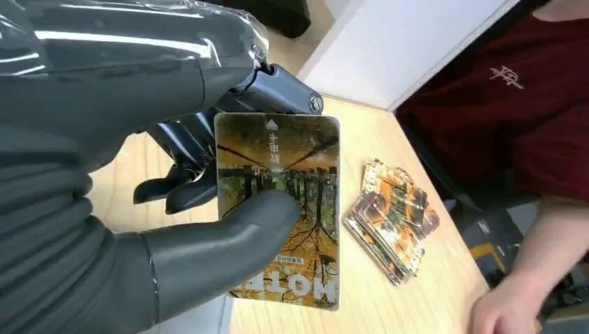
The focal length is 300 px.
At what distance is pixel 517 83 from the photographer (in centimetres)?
51.8

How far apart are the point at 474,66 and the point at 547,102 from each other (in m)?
0.146

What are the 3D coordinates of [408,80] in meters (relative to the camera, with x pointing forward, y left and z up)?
(0.446, -0.170, 0.131)

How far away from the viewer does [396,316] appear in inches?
10.89

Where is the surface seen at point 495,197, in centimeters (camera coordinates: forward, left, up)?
(61.2, -41.3, -6.0)

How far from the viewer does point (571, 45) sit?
0.468 metres

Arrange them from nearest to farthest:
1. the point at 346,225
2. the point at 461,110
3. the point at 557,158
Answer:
the point at 346,225
the point at 557,158
the point at 461,110

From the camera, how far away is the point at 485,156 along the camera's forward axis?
1.927ft

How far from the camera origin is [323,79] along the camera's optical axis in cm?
38.9

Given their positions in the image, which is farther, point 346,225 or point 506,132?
point 506,132

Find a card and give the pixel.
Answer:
(317, 209)

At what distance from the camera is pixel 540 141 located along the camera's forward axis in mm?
479

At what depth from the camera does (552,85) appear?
0.481 metres

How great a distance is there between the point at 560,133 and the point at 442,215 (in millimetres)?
238

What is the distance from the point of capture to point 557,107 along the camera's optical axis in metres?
0.477

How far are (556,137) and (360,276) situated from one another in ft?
1.361

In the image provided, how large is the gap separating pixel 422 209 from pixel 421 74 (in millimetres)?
204

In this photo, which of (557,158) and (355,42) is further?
(557,158)
